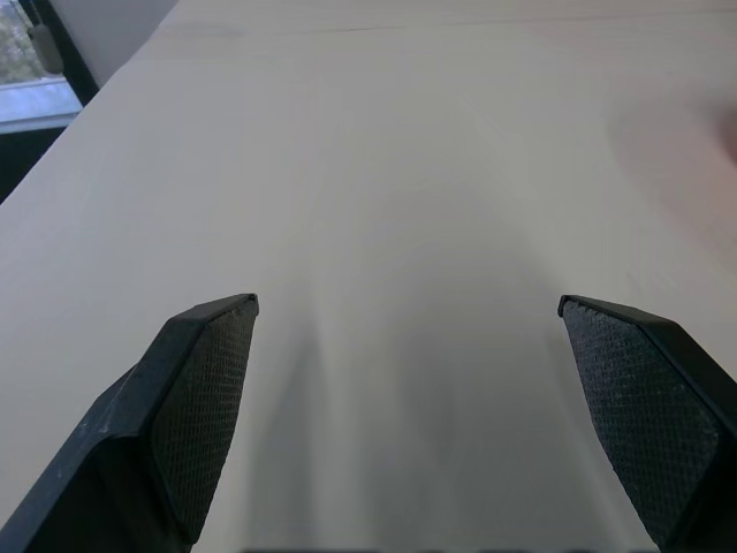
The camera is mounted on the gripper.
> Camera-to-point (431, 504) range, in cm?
Approx. 10.5 cm.
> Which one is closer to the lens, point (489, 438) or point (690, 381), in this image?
Point (690, 381).
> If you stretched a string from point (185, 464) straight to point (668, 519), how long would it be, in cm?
Approx. 7.1 cm.
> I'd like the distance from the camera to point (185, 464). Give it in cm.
Approx. 6.6 cm.
